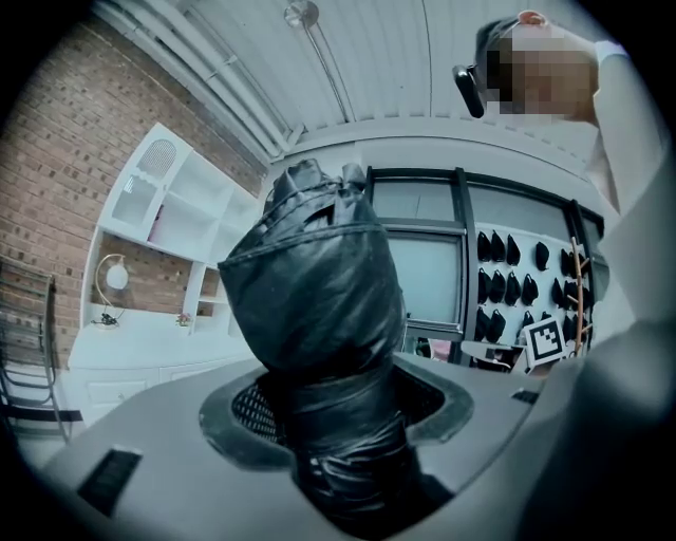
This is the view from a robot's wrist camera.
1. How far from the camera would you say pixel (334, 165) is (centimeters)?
137.8cm
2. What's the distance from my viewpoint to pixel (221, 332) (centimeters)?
111.7cm
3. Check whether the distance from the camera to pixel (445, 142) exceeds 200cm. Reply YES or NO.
NO
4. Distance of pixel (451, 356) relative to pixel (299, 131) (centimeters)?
264.1cm
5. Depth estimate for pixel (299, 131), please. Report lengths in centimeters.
139.6cm
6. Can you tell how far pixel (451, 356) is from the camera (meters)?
1.034m
